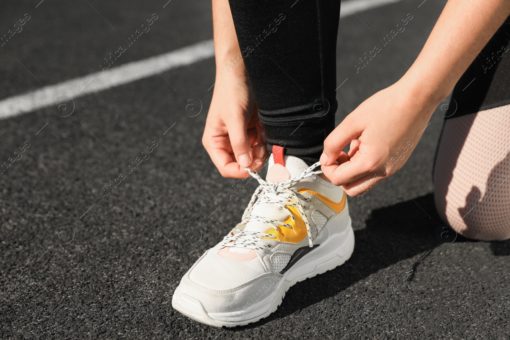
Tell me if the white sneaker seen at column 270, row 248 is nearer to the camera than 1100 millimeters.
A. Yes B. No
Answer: A
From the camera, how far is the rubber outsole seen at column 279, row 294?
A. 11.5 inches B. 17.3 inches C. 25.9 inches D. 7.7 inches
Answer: C
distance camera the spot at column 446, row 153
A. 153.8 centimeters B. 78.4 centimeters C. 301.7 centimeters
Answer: B
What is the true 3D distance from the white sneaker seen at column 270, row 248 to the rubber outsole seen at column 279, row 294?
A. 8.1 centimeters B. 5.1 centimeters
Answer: B
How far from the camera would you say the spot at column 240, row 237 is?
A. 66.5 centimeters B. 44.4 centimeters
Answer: A
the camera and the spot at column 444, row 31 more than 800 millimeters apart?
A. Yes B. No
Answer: B
